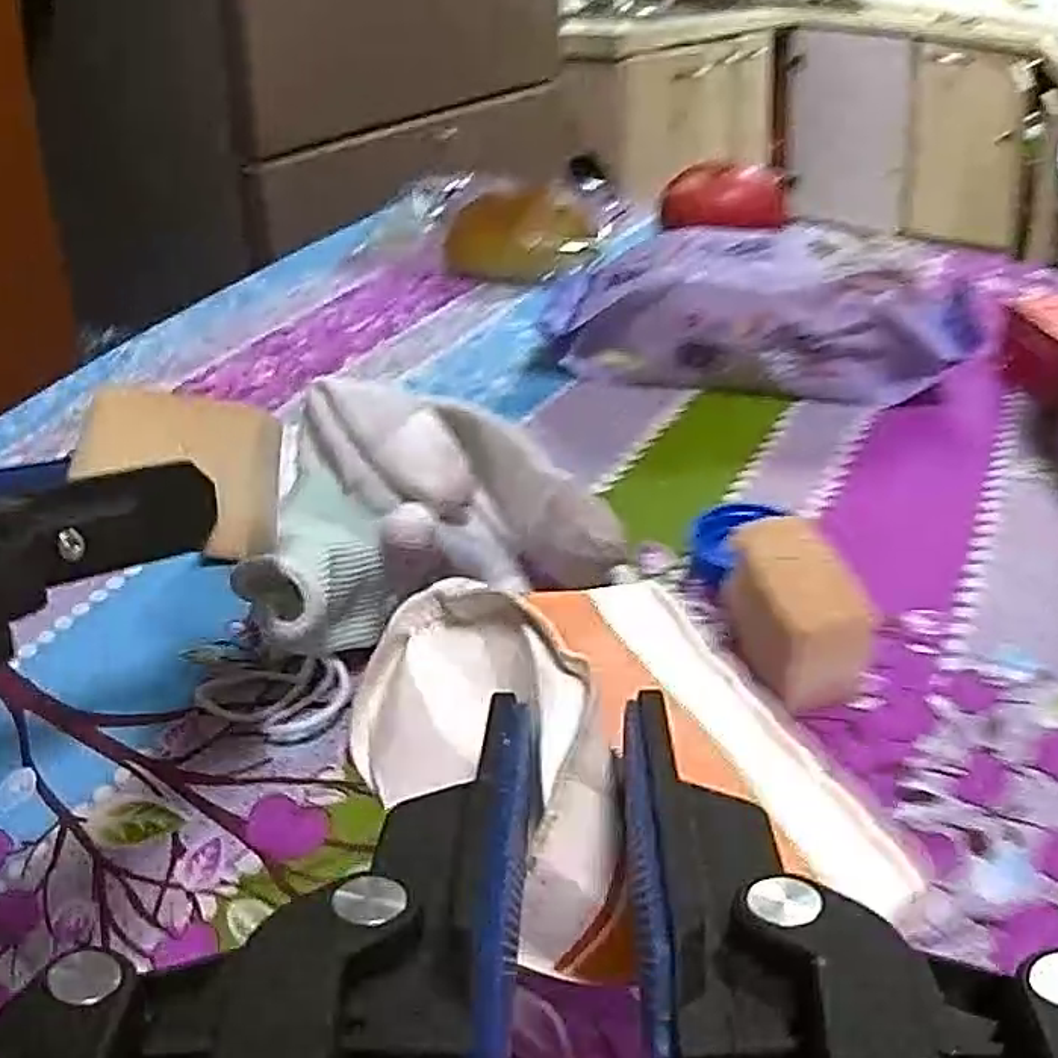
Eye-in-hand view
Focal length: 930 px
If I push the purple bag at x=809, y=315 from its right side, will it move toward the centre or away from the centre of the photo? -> toward the centre
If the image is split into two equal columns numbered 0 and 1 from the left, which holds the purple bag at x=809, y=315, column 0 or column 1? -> column 1
